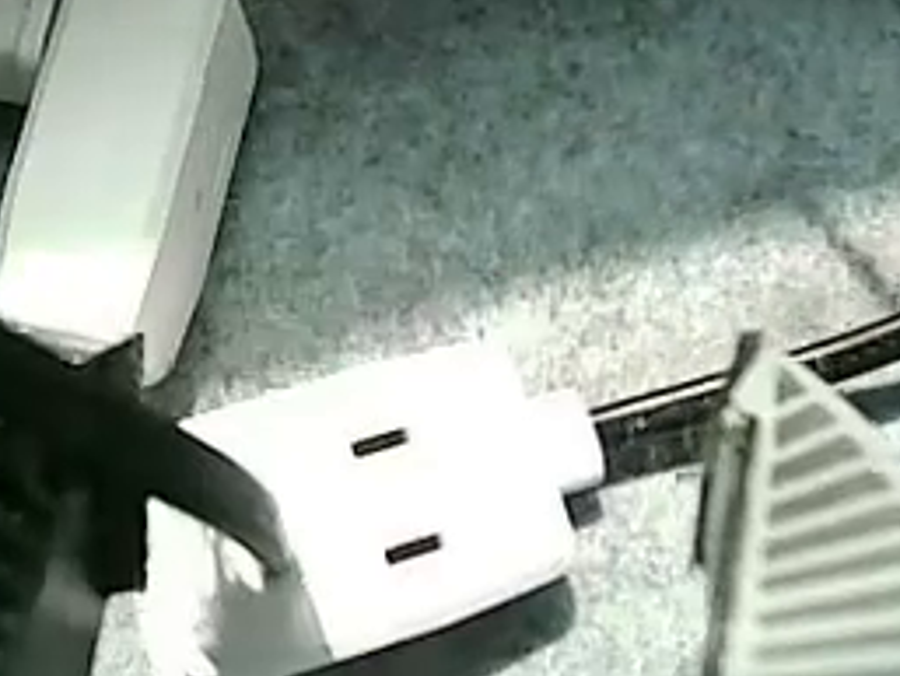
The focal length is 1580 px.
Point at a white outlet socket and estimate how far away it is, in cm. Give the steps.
Location: (379, 502)
Opposite edges: (320, 378), (403, 642)
Span in the image = sqrt((403 - 320)**2 + (642 - 378)**2) = 277 px
Real span ~ 3.1 cm
Depth = focal length * real span / span in the image = 1580 * 3.1 / 277 = 17.7 cm
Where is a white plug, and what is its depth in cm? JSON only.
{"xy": [120, 152], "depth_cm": 18.5}
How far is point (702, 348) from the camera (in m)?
0.197
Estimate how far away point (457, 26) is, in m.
0.217
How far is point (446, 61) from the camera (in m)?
0.215
